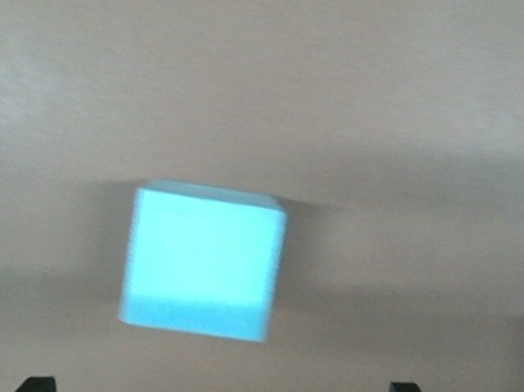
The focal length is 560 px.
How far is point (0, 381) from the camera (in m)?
0.299
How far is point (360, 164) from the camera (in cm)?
29.8
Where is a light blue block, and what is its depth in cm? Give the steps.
Location: (203, 248)
Endpoints: (129, 249), (276, 270)
Apparent size = √((276 - 129)² + (270 - 249)²) = 148 px
Physical size ≈ 6.3 cm
Distance = focal length × physical size / apparent size = 560 × 6.3 / 148 = 23.8 cm
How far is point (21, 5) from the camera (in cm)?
28.0
